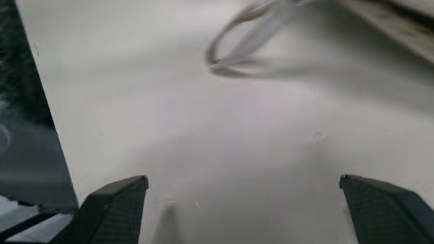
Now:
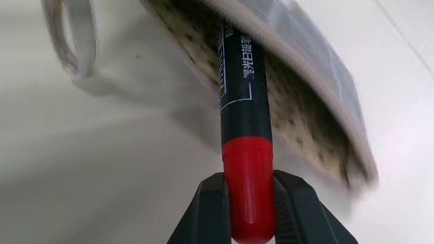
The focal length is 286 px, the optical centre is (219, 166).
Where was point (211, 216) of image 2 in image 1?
on the gripper
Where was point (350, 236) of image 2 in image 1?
on the gripper
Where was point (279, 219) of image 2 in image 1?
on the gripper
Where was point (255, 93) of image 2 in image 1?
out of view
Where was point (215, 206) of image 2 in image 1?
on the gripper
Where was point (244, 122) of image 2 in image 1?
out of view
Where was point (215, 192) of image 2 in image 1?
on the gripper
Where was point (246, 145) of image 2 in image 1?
out of view
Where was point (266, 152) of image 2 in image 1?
out of view
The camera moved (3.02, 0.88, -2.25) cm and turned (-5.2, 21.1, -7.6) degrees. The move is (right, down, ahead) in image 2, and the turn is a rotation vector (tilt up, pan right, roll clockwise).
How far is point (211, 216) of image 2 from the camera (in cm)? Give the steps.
In image 1: it moves with the camera, so can't triangulate
Depth ≈ 7.0 cm
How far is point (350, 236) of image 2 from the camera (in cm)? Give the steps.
In image 1: it moves with the camera, so can't triangulate
Depth ≈ 6.5 cm
